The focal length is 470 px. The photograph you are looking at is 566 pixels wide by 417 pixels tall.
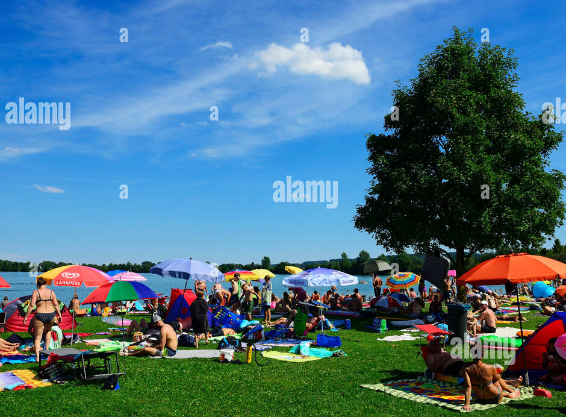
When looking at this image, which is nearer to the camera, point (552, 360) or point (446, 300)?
point (552, 360)

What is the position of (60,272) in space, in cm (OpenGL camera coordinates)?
(-768, -221, -1648)

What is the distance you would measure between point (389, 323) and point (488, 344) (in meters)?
7.81

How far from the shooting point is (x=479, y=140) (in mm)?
21984

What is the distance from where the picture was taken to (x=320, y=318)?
17.6 metres

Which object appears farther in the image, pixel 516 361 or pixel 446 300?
pixel 446 300

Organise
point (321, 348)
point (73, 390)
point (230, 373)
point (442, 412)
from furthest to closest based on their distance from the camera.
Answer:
point (321, 348)
point (230, 373)
point (73, 390)
point (442, 412)

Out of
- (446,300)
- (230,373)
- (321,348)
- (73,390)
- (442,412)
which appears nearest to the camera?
(442,412)

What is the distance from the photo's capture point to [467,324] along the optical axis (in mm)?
13706

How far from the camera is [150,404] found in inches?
301

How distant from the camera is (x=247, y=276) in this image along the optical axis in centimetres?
2950

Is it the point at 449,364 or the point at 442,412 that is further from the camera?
the point at 449,364

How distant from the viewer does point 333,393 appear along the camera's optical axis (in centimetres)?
844

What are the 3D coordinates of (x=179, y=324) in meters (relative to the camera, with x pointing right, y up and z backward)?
(-3.45, -3.88, -15.66)

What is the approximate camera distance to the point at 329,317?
2165 centimetres

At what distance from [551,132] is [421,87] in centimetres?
752

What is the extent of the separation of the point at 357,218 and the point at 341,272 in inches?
263

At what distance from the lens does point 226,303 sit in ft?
71.5

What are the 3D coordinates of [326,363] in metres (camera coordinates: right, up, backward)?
(1.07, -3.80, -11.31)

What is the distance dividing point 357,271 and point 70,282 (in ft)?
64.0

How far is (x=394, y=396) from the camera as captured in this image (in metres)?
8.18

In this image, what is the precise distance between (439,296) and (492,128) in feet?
29.8

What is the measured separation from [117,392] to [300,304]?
10692 millimetres
